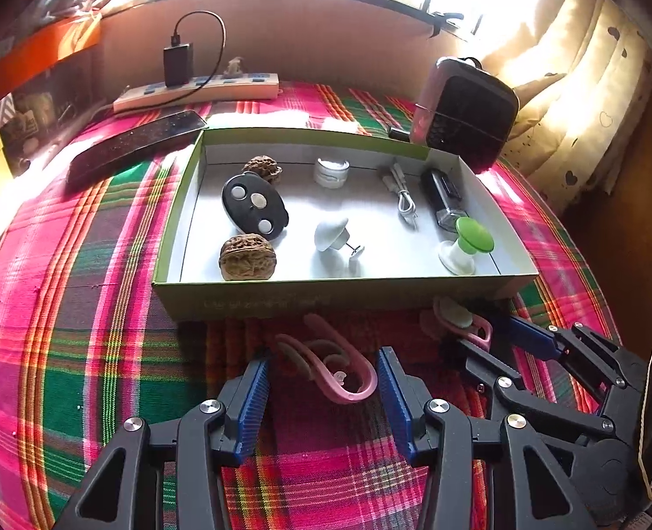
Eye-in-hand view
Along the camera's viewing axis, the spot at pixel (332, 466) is 10 cm out.
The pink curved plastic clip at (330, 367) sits 12 cm from the camera.
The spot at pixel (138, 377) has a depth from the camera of 10 cm.
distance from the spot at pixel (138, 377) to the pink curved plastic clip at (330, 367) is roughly 10 cm
